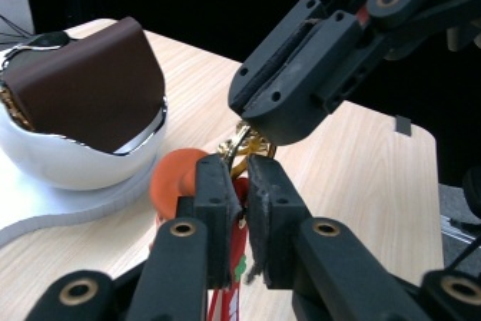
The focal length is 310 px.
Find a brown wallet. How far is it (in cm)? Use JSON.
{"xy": [86, 89], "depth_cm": 21.4}
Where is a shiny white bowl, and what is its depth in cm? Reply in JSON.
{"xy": [67, 165], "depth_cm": 21.0}
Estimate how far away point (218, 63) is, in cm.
51.4
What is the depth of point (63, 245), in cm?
23.9
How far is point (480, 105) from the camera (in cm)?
75.7
